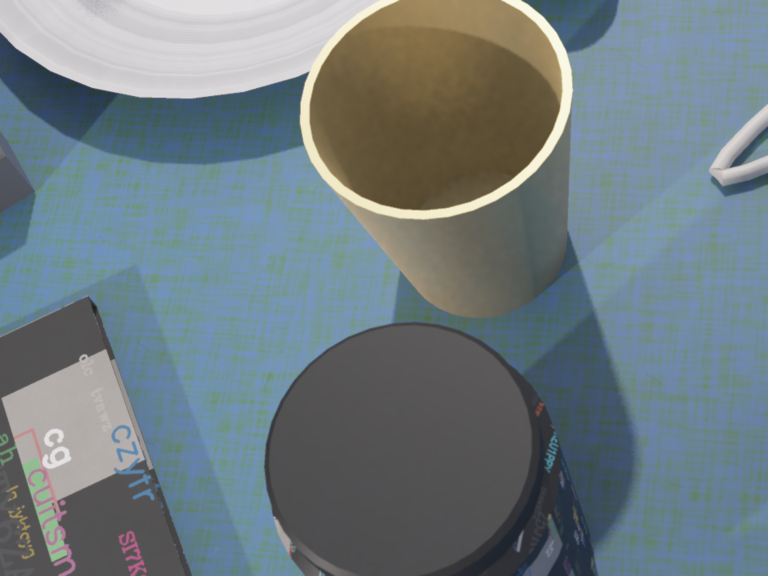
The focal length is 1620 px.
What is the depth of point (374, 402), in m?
0.47
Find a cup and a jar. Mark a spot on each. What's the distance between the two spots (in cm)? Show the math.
Cup: pixel (450, 143), depth: about 62.3 cm
Jar: pixel (421, 463), depth: about 45.9 cm
Gap in the image plane: about 10.6 cm
Depth gap = 62.3 - 45.9 = 16.4 cm
Straight-line distance = sqrt(gap in the image plane^2 + depth gap^2) = sqrt(10.6^2 + 16.4^2) = 19.5 cm
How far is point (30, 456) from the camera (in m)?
0.62
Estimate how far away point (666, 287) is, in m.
0.61
